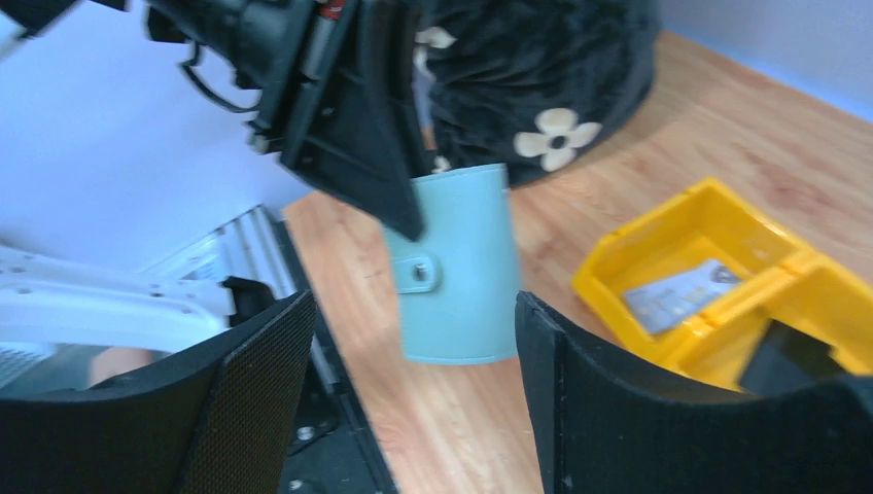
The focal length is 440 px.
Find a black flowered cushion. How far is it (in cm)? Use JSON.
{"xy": [537, 66], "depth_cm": 49.0}
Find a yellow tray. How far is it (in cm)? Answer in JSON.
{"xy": [704, 225], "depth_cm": 49.3}
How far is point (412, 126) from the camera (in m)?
0.245
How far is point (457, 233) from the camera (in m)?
0.232
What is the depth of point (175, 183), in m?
0.647
